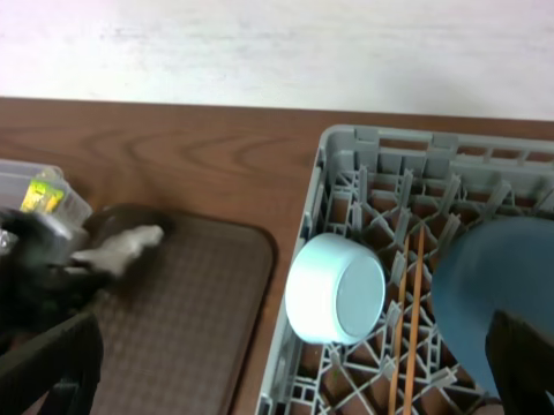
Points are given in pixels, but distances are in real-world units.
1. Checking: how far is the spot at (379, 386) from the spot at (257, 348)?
Around 0.146 m, point to point.
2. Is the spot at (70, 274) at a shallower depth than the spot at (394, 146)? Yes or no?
yes
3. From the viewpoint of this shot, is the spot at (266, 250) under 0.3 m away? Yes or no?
no
